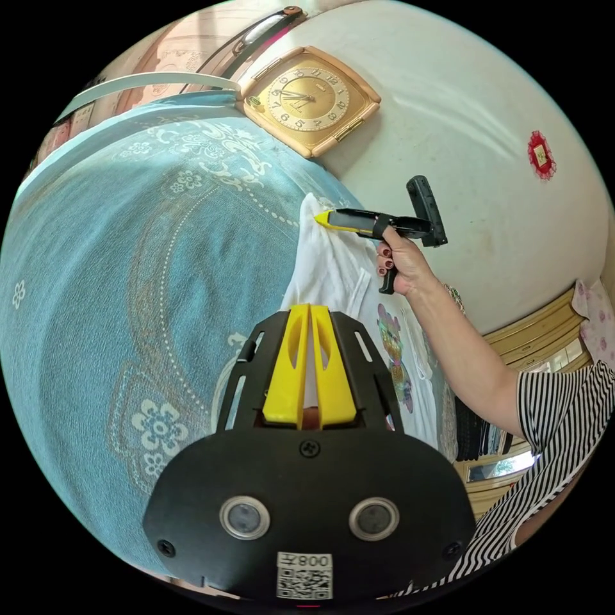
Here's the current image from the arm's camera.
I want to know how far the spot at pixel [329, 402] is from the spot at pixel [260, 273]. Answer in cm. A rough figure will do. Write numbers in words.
seventeen centimetres

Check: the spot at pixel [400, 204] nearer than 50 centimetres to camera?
no

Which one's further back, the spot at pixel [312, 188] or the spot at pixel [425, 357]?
the spot at pixel [425, 357]

